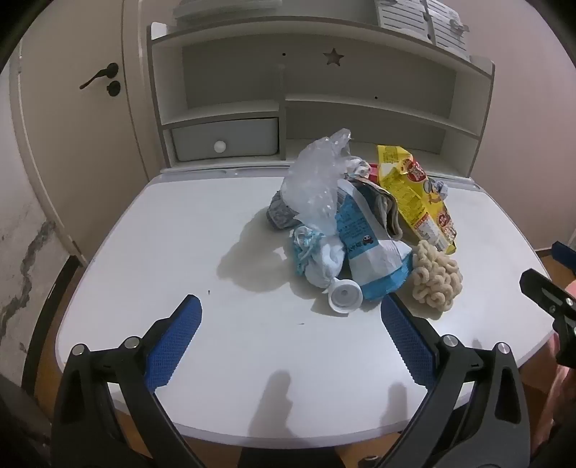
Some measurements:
1. Compute the depth of the point at (x=327, y=411) in camera coordinates. Use cm.
12.6 cm.
2. The point at (x=383, y=88) is how far from the camera? Use cm.
42.9 cm.
3. between the point at (x=461, y=189) and the point at (x=300, y=163) which is further from camera
The point at (x=461, y=189).
4. Is the point at (x=390, y=345) more than 30 cm from where the picture was taken? Reply YES or NO.
NO.
5. Find the depth of the point at (x=438, y=288). Use cm.
17.2 cm.
